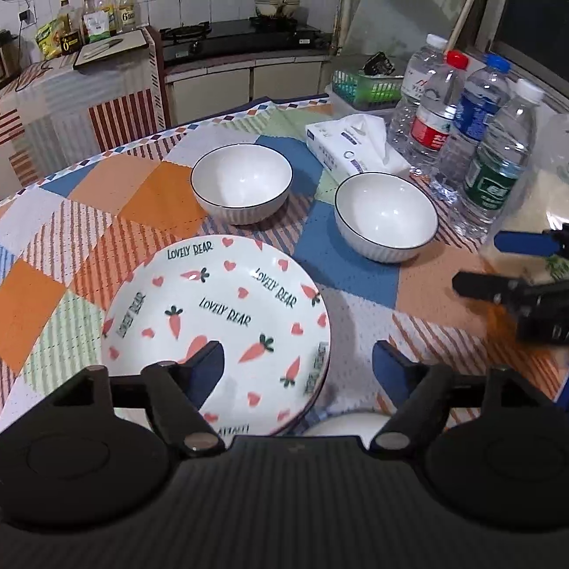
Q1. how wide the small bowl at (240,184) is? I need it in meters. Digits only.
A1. 0.115

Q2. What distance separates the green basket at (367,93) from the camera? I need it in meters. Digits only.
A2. 0.460

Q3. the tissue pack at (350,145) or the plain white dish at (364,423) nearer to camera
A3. plain white dish

